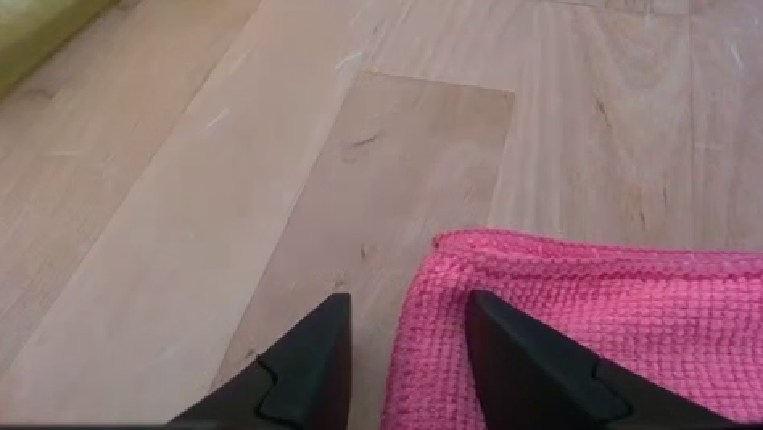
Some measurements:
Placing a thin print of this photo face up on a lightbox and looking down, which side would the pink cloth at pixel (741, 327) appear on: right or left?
right
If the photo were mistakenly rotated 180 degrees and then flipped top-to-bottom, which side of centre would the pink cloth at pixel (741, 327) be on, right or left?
left
